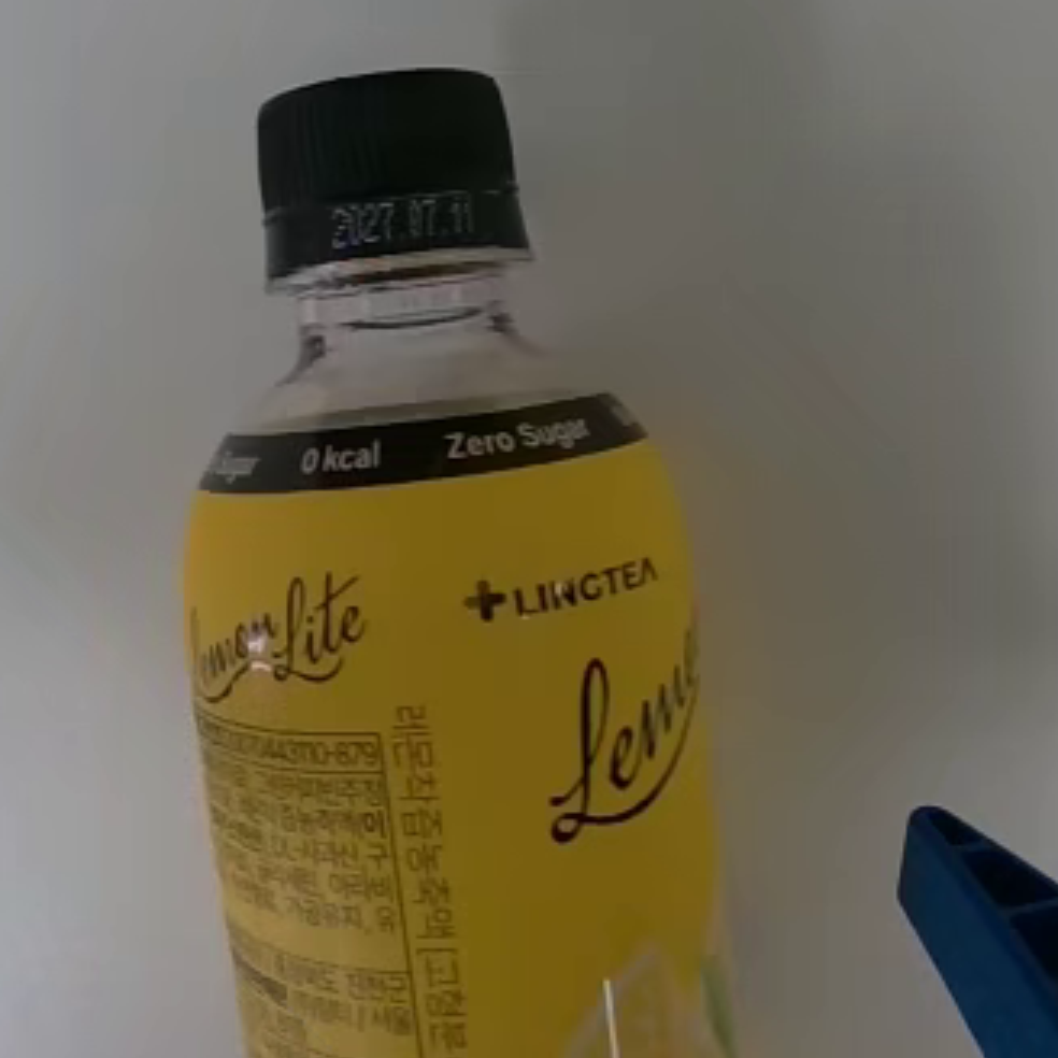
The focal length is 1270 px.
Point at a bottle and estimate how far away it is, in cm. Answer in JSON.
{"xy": [479, 911], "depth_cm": 13.2}
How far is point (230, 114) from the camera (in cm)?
19.3
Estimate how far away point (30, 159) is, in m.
0.204
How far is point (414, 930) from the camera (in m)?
0.133
